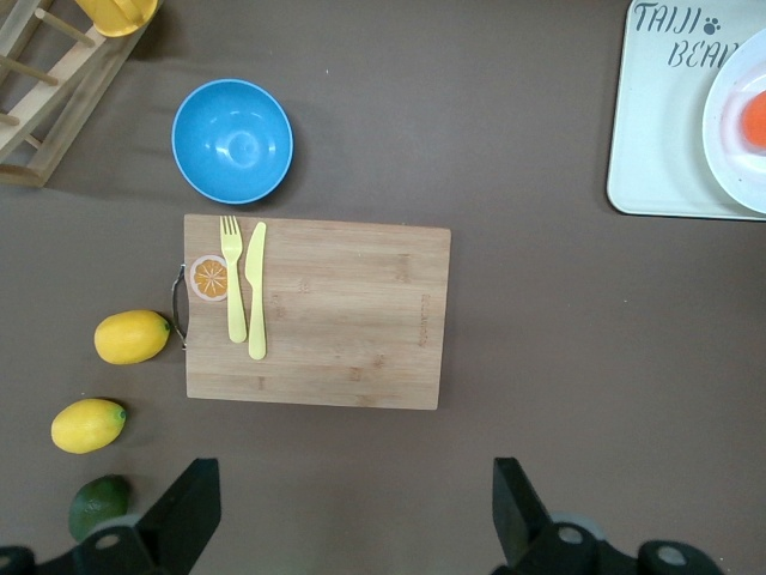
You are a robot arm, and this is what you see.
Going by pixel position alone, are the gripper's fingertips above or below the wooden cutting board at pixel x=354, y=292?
The gripper's fingertips appear below the wooden cutting board at pixel x=354, y=292 in the picture.

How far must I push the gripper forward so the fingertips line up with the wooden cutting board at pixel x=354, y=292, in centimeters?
Along the gripper's pointing direction, the wooden cutting board at pixel x=354, y=292 lies ahead of the fingertips by 42.7 cm.

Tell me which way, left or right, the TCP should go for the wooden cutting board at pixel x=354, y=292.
From the hand's current position, the wooden cutting board at pixel x=354, y=292 is to the left.

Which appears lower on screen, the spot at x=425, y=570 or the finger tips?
The spot at x=425, y=570 is lower in the photo.

